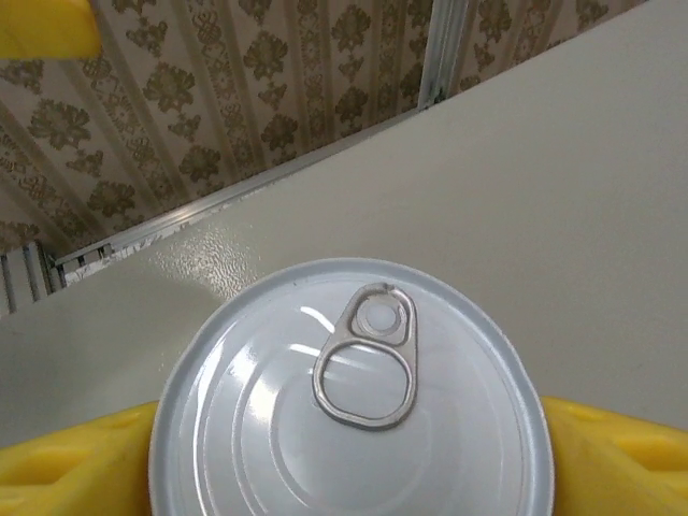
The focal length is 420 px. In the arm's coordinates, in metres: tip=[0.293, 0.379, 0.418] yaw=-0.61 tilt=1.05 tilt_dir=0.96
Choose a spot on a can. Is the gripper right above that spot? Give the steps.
Can: at (349, 387)
Where the gripper would land: (352, 417)
Gap right in the picture ≈ 0.000 m
Gap up in the picture ≈ 0.001 m
Picture right, in the arm's axes = (cos(yaw), sin(yaw)) = (cos(-0.61), sin(-0.61)) = (0.820, -0.573)
Picture up, in the arm's axes = (-sin(yaw), cos(yaw)) = (0.573, 0.820)
Move = gap right × picture right + gap up × picture up = 0.000 × (0.820, -0.573) + 0.001 × (0.573, 0.820) = (0.001, 0.001) m
New position = tip + move = (0.293, 0.379) + (0.001, 0.001) = (0.294, 0.380) m
Length of the move = √(0.001² + 0.001²) = 0.001 m
Lined up (within 0.02 m)? 0.001 < 0.02, so yes
